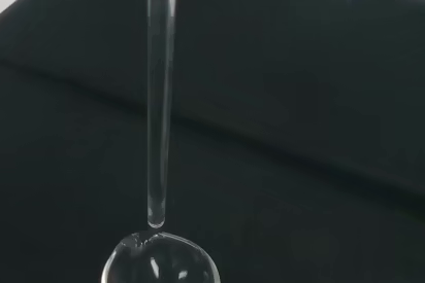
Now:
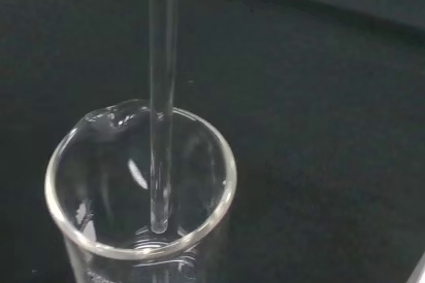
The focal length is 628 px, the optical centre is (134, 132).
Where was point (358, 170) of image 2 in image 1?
[293, 270]
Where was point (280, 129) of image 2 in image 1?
[239, 239]
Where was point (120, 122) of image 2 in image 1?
[141, 244]
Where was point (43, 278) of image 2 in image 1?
out of view
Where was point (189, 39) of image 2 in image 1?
[170, 168]
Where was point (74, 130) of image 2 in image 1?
[116, 251]
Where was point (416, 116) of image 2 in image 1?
[332, 231]
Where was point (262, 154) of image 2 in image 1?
[227, 258]
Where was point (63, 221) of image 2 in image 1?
out of view
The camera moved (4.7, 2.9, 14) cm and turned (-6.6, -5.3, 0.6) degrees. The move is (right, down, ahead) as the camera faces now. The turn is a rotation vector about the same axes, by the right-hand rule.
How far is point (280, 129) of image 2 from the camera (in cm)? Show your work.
In image 1: (239, 239)
Lens distortion: small
Without the rotation = (239, 239) rotated by (6.6, 5.3, -0.6) degrees = (299, 166)
Disparity in y = 166 − 129 = 37 px
Pixels from centre = 166 − 132 = 34 px
Depth = (focal length × move down − pixels from centre × move ahead) / disparity = (628 × 2.9 − 34 × 14) / 37 = (1821.2 − 476) / 37 = 1345.2 / 37 = 36.4 cm
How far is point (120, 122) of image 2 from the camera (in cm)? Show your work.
In image 1: (141, 244)
Lens distortion: small
Without the rotation = (141, 244) rotated by (6.6, 5.3, -0.6) degrees = (200, 171)
Disparity in x = 200 − 120 = 80 px
Pixels from centre = 200 − 134 = 66 px
Depth = (focal length × move right − pixels from centre × move ahead) / disparity = (628 × 4.7 − 66 × 14) / 80 = (2951.6 − 924) / 80 = 2027.6 / 80 = 25.3 cm
